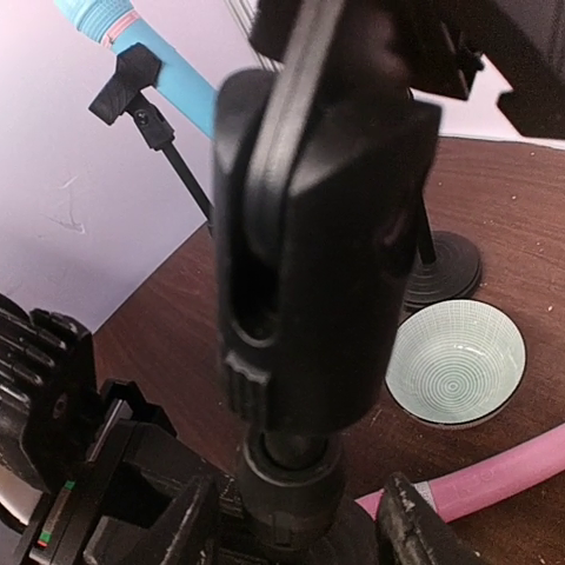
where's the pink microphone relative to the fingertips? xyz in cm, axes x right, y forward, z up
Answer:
11.4, 13.5, -9.1
